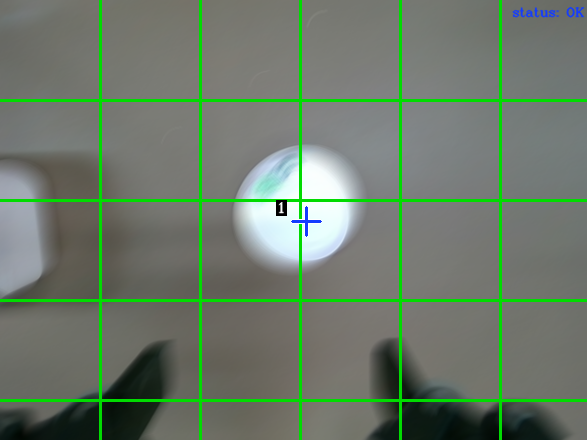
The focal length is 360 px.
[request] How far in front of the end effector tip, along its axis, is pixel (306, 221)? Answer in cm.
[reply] ~42.0 cm
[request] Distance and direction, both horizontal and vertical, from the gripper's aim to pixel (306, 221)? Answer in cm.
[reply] right: 3.3 cm; up: 1.1 cm
